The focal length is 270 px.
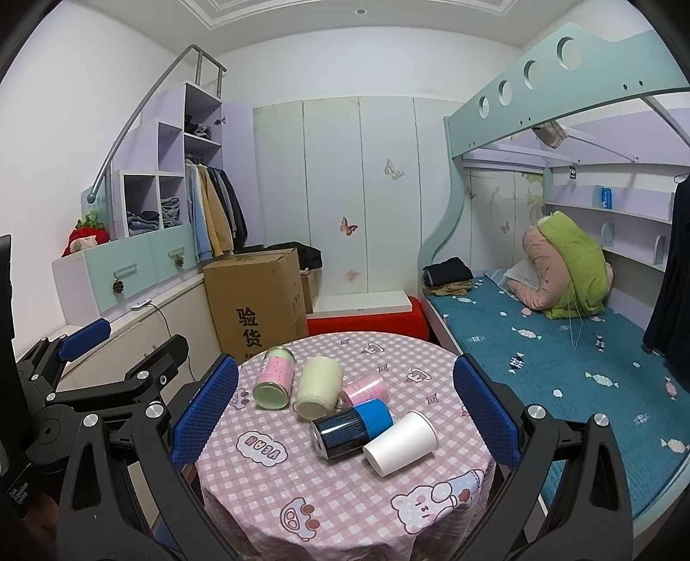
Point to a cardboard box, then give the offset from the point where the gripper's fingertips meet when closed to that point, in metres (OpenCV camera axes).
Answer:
[258, 302], offset (-0.414, 0.069, 1.114)

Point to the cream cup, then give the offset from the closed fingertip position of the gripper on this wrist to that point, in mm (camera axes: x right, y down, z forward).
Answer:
(319, 386), offset (-42, 139, 288)

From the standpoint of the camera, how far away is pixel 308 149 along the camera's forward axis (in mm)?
1705

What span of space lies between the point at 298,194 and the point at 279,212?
186mm

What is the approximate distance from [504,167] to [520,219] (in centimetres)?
43.3

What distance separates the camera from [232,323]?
1290mm

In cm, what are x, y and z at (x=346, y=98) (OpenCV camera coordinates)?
(1.3, -130.9, 159.0)

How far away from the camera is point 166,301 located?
0.954 m

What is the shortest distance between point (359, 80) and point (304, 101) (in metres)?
0.436

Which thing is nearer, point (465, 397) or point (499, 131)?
point (465, 397)

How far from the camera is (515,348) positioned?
970 millimetres

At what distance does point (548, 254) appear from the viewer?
1199 millimetres

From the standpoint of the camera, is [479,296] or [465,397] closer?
[465,397]

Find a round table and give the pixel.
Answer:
(448, 380)

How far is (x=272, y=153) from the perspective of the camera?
5.624 ft

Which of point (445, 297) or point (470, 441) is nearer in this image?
point (470, 441)

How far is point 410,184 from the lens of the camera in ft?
5.742

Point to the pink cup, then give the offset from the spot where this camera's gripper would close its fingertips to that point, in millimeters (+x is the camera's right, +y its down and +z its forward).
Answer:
(366, 389), offset (36, 142, 286)

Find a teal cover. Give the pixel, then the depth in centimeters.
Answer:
(539,341), 97.6 centimeters

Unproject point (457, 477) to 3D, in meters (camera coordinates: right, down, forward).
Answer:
(0.154, 0.267, 0.264)

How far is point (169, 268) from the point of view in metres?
1.099

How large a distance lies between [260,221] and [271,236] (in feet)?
0.472

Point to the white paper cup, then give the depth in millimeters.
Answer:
[401,442], 293 millimeters
